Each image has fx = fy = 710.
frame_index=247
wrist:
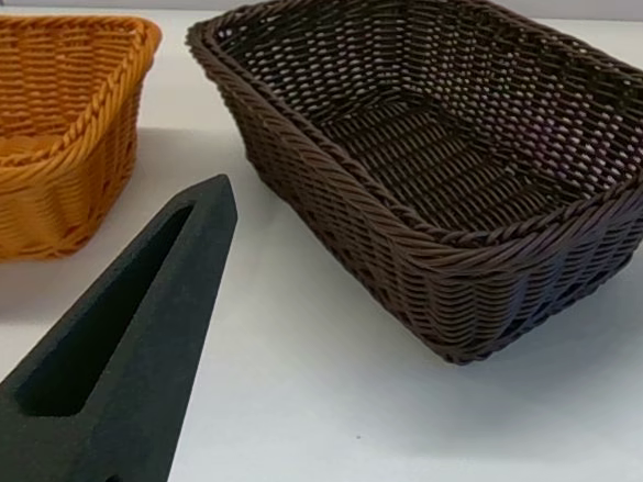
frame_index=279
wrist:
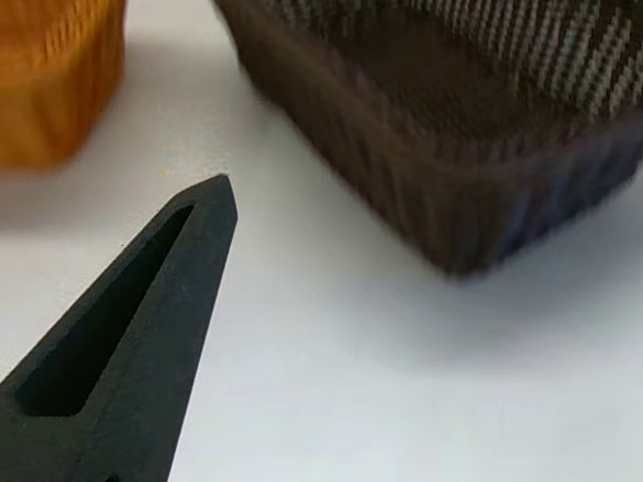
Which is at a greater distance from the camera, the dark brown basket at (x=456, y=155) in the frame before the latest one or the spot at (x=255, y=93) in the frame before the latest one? the dark brown basket at (x=456, y=155) in the frame before the latest one
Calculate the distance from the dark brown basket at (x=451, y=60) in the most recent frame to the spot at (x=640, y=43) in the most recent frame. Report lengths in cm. 12.9 cm
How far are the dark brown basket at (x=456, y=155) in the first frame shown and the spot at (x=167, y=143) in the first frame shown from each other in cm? 20.4 cm
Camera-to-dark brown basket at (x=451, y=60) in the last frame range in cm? 44.1 cm
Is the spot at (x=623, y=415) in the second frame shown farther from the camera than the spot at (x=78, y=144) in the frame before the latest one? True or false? false
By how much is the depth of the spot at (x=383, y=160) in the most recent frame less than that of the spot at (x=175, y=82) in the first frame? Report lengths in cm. 30.5 cm
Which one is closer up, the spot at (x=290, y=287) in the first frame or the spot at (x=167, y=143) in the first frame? the spot at (x=290, y=287) in the first frame
